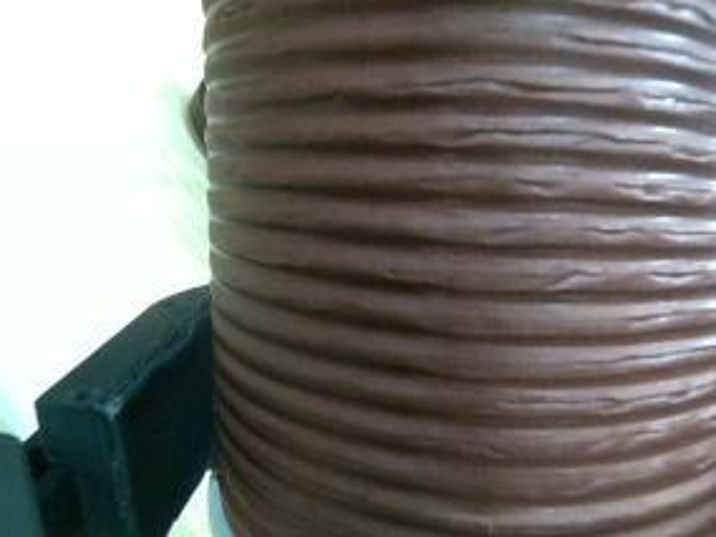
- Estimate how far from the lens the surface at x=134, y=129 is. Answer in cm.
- Estimated at 23.9 cm.
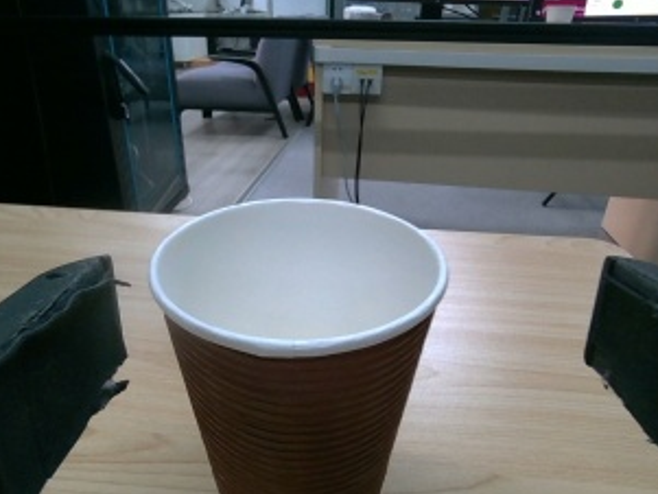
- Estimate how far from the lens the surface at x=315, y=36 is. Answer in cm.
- Estimated at 98.3 cm.
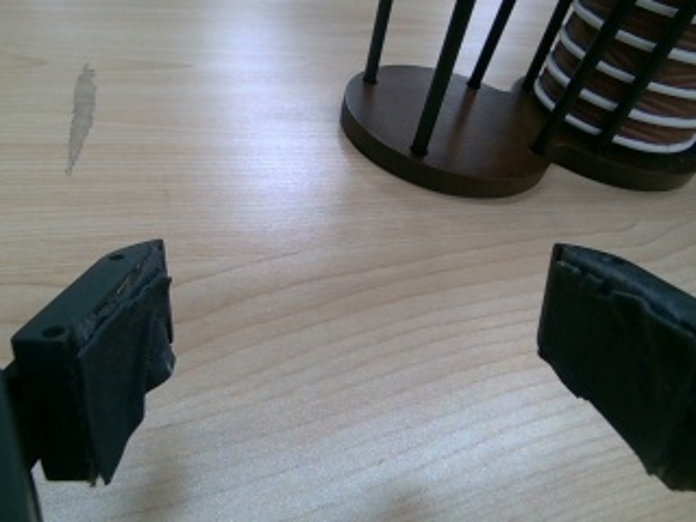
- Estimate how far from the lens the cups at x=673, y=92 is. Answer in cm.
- Estimated at 22.4 cm.
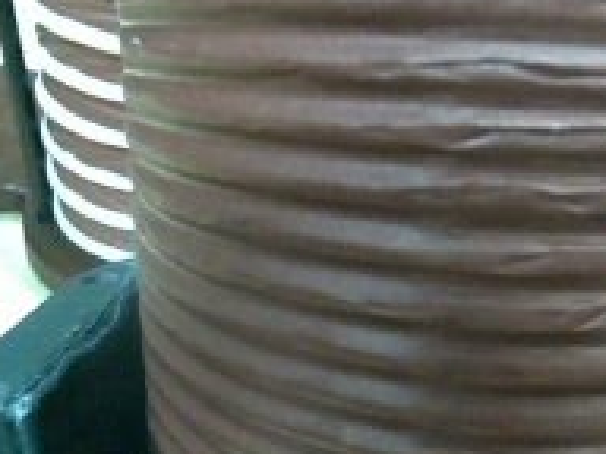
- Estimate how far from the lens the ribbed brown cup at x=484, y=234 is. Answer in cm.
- Estimated at 4.8 cm.
